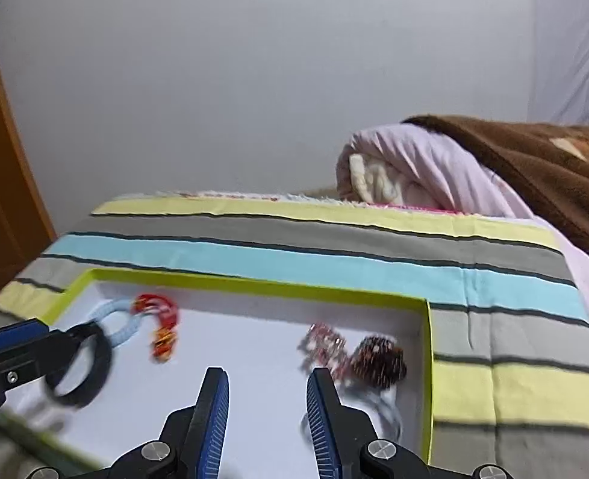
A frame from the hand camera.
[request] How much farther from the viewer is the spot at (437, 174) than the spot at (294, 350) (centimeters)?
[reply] approx. 29.0 centimetres
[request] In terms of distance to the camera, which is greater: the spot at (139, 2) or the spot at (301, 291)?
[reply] the spot at (139, 2)
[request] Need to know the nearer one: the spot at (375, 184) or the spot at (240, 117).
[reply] the spot at (375, 184)
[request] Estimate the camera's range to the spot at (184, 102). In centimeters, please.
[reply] approx. 118.4 centimetres
